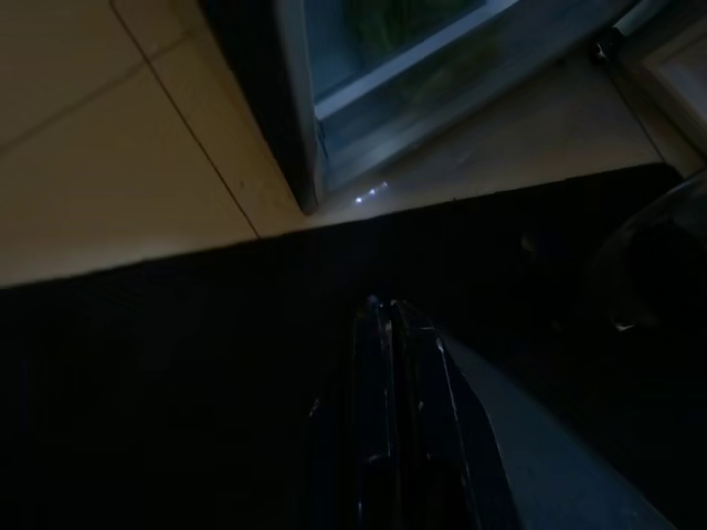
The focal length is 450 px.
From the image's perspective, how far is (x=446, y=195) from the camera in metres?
0.672

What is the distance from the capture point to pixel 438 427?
6.9 centimetres

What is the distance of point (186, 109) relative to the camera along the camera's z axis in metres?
0.653

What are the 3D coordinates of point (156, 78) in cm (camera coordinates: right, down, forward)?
(-29.6, -26.5, 65.7)

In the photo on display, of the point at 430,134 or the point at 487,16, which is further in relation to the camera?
the point at 430,134

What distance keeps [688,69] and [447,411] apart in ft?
2.368

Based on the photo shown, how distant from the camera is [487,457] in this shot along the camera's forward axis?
0.066m

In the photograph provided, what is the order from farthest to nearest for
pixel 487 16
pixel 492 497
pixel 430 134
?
pixel 430 134 → pixel 487 16 → pixel 492 497

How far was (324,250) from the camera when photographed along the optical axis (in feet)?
2.089

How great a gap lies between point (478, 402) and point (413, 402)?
11 millimetres

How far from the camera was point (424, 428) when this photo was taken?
6.9 cm

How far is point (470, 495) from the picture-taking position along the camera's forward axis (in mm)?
62

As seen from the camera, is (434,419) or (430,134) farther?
(430,134)

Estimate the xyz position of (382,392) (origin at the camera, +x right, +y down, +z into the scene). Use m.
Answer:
(0.004, 0.023, 0.077)

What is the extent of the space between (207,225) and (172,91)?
0.205 m

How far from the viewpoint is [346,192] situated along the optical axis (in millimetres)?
654

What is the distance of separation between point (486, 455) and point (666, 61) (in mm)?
733

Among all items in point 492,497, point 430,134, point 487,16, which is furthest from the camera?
point 430,134

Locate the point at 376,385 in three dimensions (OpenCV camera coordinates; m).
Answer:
(0.003, 0.022, 0.078)

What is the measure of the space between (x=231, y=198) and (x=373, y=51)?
0.287 meters

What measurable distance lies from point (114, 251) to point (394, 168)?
0.420 meters

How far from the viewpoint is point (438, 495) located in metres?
0.066
